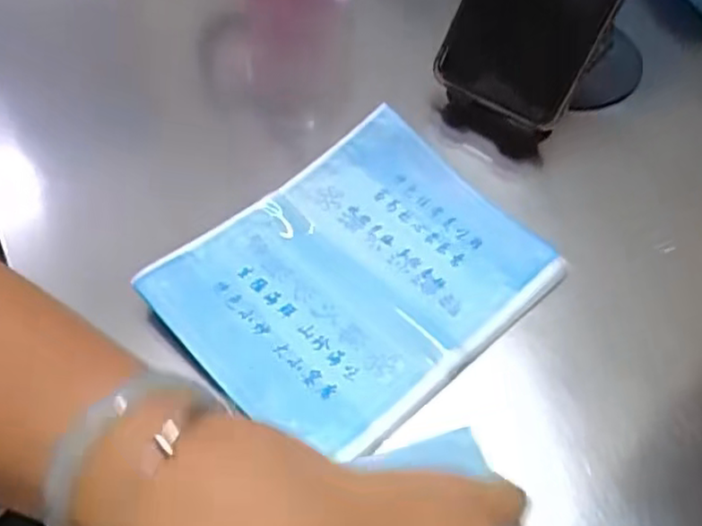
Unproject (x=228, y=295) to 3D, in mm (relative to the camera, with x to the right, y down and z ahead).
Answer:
(-55, 15, 314)

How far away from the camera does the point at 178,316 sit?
0.994ft

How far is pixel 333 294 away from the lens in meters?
0.318

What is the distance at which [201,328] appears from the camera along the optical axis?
0.986 feet

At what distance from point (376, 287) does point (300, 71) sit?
0.494 meters

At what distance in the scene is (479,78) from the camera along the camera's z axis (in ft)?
1.459

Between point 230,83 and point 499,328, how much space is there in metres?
0.617

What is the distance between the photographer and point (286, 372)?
292mm

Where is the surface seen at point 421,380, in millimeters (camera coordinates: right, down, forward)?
(30, 49, 291)

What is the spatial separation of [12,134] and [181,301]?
1121 millimetres

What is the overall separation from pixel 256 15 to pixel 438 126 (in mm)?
327

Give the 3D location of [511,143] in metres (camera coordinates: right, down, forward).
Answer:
(0.087, -0.065, 0.382)

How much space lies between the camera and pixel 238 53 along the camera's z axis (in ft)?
2.445

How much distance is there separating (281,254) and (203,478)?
16.7 centimetres

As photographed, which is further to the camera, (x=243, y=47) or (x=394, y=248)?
(x=243, y=47)

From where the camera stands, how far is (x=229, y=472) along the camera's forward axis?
6.92 inches

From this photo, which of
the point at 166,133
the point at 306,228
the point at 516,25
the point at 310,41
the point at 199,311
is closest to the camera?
the point at 199,311

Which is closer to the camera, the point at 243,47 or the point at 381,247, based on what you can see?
the point at 381,247

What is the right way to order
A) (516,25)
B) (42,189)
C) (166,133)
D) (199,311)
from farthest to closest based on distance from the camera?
(42,189) > (166,133) > (516,25) > (199,311)

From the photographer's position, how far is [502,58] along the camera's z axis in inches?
17.20

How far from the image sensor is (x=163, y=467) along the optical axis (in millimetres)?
175

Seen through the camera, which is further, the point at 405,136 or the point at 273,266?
the point at 405,136
